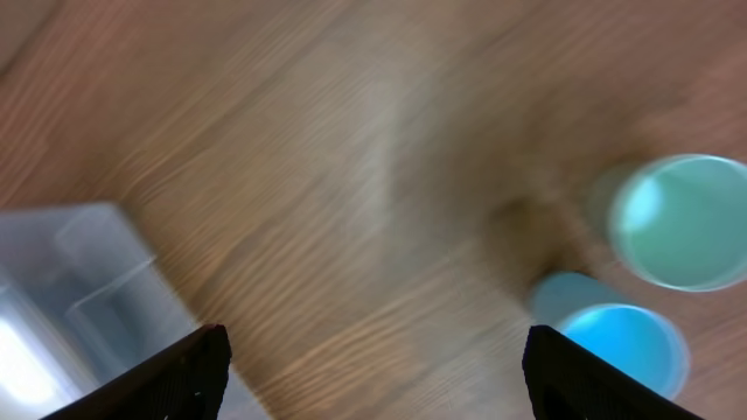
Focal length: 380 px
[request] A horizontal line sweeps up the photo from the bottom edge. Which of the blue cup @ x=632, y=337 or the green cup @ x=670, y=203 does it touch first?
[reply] The blue cup.
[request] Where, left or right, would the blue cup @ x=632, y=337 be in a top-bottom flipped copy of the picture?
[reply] Right.
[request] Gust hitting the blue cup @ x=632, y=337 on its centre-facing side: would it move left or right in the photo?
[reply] Right.
